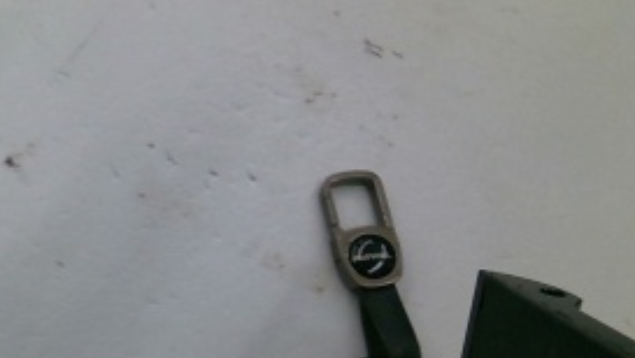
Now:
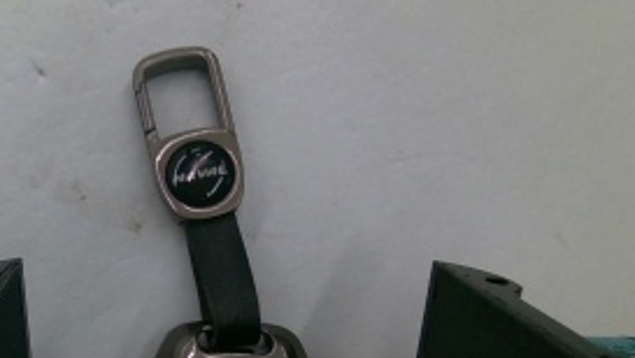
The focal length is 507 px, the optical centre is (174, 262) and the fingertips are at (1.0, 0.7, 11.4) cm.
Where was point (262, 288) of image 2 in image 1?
[420, 338]
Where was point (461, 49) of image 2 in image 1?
[548, 184]
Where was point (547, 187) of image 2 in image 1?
[617, 285]
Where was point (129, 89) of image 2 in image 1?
[314, 194]
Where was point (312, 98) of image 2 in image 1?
[444, 211]
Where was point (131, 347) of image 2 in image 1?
out of view
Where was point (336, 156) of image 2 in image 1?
[462, 252]
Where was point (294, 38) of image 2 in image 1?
[429, 169]
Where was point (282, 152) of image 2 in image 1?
[424, 246]
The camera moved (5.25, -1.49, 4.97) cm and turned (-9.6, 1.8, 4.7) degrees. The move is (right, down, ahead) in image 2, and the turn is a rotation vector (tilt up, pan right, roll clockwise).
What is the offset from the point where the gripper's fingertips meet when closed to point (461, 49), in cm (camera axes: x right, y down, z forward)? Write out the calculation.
Same point in image 1: (548, 184)
Lens distortion: small
With the camera's turn undone = (548, 184) rotated by (9.6, -1.8, -4.7) degrees = (529, 66)
Disparity in x = 529 − 461 = 68 px
Pixels from centre = 529 − 174 = 355 px
Depth = (focal length × move right − pixels from centre × move ahead) / disparity = (507 × 5.25 − 355 × 4.97) / 68 = (2661.75 − 1764.35) / 68 = 897.4 / 68 = 13.2 cm
Right of the camera = (x − centre x) × depth / focal length = (461 − 174) × 13.2 / 507 = 7.5 cm
Down from the camera = (y − centre y) × depth / focal length = (49 − 262) × 13.2 / 507 = -5.5 cm
Offset = (right, down, depth) − fingertips = (7.5, -5.5, 13.2) − (1.0, 0.7, 11.4) = (6.5, -6.2, 1.8) cm
Between the fingers? no
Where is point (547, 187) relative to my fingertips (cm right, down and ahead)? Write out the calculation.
Same point in image 1: (617, 285)
Lens distortion: small
With the camera's turn undone = (617, 285) rotated by (9.6, -1.8, -4.7) degrees = (592, 165)
Disparity in x = 592 − 547 = 45 px
Pixels from centre = 592 − 174 = 418 px
Depth = (focal length × move right − pixels from centre × move ahead) / disparity = (507 × 5.25 − 418 × 4.97) / 45 = (2661.75 − 2077.46) / 45 = 584.29 / 45 = 13.0 cm
Right of the camera = (x − centre x) × depth / focal length = (547 − 174) × 13.0 / 507 = 9.6 cm
Down from the camera = (y − centre y) × depth / focal length = (187 − 262) × 13.0 / 507 = -1.9 cm
Offset = (right, down, depth) − fingertips = (9.6, -1.9, 13.0) − (1.0, 0.7, 11.4) = (8.6, -2.6, 1.6) cm
Between the fingers? no
